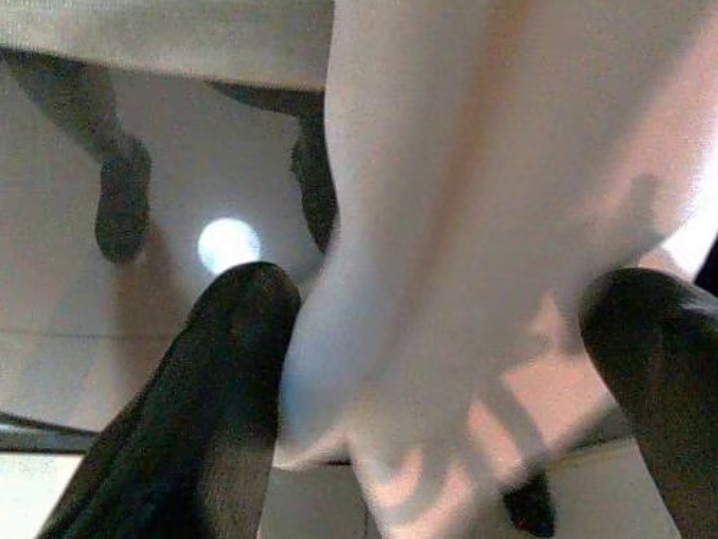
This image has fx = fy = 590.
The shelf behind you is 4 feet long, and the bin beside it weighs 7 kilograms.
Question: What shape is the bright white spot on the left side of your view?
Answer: The bright white spot is round.

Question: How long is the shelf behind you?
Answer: The shelf behind me is 4 feet long.

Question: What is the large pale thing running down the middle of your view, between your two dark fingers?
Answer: A piece of pale fabric

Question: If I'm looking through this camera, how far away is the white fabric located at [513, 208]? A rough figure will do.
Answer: 3 inches

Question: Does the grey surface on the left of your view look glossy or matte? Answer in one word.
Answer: Glossy

